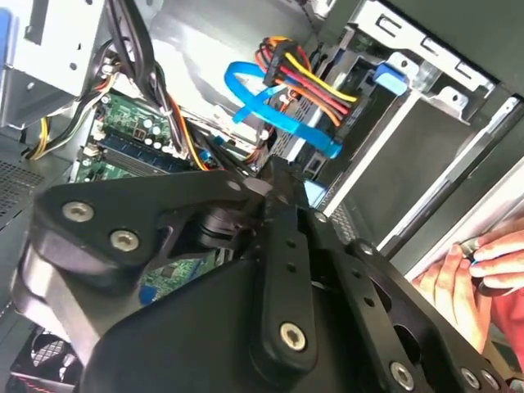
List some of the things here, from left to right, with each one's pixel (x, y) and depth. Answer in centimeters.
1. black cable bundle: [83, 101], 29.7 cm
2. green circuit board: [119, 112], 31.0 cm
3. black cable bundle: [131, 38], 18.3 cm

